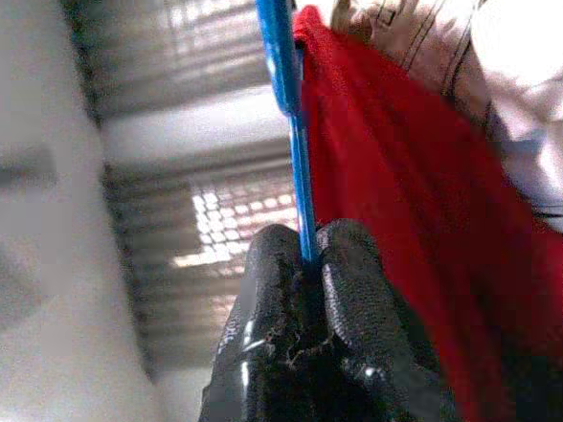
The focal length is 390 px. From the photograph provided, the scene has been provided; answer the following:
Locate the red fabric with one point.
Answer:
[401,210]

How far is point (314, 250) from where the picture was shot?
0.259 ft

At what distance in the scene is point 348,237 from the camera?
0.081m

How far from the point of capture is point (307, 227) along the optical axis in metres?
0.081

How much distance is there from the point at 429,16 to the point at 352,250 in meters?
0.178

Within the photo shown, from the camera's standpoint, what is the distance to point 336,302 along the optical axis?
2.56 inches

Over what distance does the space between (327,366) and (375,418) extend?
0.010 metres

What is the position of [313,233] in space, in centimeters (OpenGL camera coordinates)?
(0.7, -0.5, -8.0)

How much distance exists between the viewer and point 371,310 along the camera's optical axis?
0.209 feet

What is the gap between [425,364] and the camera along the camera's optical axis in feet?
0.199

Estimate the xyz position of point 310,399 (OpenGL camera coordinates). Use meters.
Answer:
(0.004, -0.028, -0.058)

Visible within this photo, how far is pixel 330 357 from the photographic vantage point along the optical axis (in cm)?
6.1

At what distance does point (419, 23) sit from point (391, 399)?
209mm

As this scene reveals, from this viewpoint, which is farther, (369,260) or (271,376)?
(369,260)

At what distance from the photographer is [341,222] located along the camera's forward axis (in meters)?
0.087
